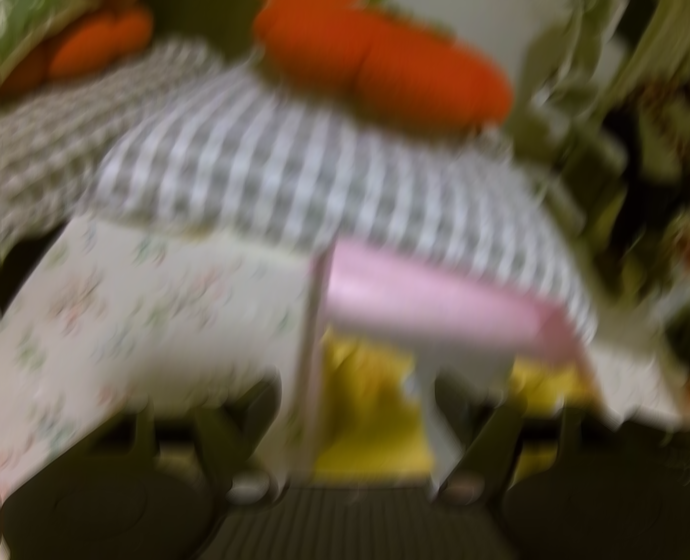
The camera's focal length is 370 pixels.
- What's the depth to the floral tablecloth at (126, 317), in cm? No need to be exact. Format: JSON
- {"estimate_cm": 23}
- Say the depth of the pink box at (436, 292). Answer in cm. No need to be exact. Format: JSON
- {"estimate_cm": 34}
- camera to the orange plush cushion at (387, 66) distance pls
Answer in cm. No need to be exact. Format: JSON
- {"estimate_cm": 33}
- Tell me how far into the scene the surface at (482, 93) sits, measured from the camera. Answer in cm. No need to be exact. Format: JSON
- {"estimate_cm": 37}
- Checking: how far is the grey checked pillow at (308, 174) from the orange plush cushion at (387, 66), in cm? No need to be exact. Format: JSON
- {"estimate_cm": 15}
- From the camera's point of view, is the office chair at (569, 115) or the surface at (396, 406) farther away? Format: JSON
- {"estimate": "office chair at (569, 115)"}
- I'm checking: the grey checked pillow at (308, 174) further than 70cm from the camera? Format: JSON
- {"estimate": false}
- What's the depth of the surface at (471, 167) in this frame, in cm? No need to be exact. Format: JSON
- {"estimate_cm": 44}
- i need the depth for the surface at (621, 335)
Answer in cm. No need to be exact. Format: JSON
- {"estimate_cm": 108}
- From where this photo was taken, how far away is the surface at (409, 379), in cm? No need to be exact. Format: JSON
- {"estimate_cm": 22}
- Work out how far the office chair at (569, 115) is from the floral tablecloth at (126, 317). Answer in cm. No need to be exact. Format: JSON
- {"estimate_cm": 170}
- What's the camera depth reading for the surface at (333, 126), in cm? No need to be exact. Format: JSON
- {"estimate_cm": 38}
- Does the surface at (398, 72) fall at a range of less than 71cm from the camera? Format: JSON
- {"estimate": true}
